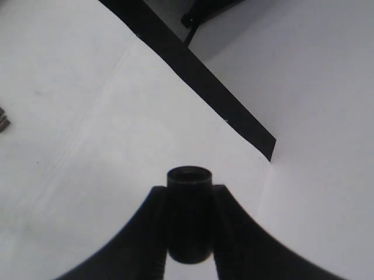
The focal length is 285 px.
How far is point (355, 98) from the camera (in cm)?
56.9
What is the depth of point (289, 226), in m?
0.52
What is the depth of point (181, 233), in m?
0.11
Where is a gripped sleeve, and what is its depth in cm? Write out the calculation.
Pixel: (188, 224)
Edge pixels: (190, 166), (190, 264)
Size in pixels = 264 - 166 = 98 px
Physical size ~ 3.8 cm
Depth = focal length * physical size / size in pixels = 285 * 3.8 / 98 = 11.1 cm
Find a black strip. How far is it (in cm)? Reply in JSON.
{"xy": [193, 76], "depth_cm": 50.6}
